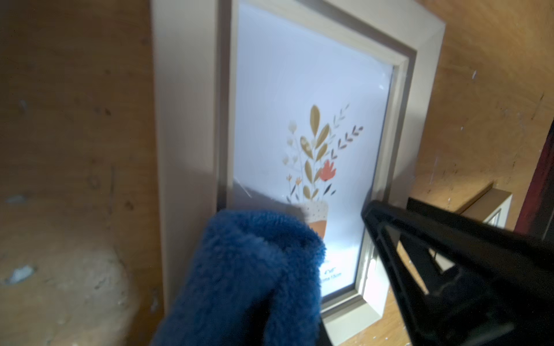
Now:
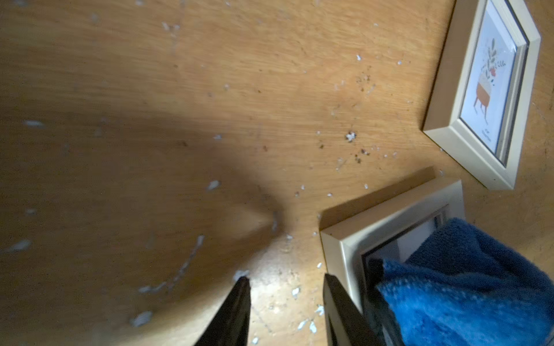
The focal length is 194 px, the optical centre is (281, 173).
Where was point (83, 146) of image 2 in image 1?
out of view
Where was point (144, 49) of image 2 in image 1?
out of view
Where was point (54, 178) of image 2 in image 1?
out of view
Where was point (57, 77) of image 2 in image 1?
out of view
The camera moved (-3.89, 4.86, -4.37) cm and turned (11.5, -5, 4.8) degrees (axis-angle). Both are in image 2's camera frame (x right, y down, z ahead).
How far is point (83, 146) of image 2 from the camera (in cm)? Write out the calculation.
Same point in image 1: out of view, so can't triangulate
Depth by eye ≈ 8.5 cm
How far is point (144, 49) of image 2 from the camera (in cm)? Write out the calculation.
Same point in image 1: out of view, so can't triangulate
Depth by eye ≈ 9.3 cm
